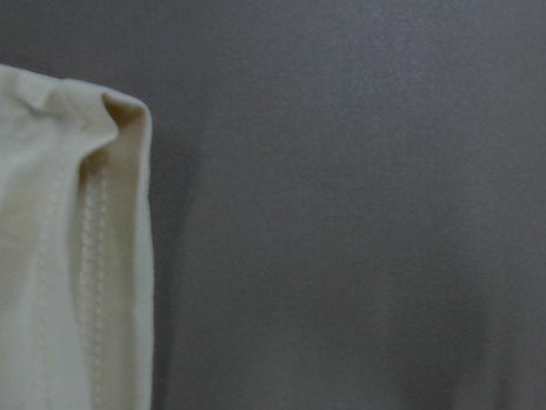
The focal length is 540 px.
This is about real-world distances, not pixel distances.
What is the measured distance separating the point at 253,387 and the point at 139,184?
6.6cm

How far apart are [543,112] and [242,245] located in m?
0.10

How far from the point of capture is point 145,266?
6.03 inches

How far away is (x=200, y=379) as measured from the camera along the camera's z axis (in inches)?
6.07

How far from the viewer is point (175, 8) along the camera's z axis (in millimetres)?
159

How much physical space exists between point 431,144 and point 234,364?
0.09 meters

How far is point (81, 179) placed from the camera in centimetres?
15.3

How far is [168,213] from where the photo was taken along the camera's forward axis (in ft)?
0.51

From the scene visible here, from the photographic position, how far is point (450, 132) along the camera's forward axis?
165 millimetres

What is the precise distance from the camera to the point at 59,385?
0.15m

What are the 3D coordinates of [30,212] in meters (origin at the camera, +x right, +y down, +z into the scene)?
(-0.067, 0.002, 0.150)

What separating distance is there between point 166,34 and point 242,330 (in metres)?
0.09

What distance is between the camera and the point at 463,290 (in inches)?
6.43

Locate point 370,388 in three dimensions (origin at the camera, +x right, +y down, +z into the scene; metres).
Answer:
(0.029, 0.054, 0.159)

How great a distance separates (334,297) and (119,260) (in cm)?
6.3

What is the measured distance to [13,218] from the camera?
14.8 centimetres

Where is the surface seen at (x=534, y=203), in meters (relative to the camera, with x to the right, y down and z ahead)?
(0.081, -0.001, 0.167)

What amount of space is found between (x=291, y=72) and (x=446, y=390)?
0.346ft
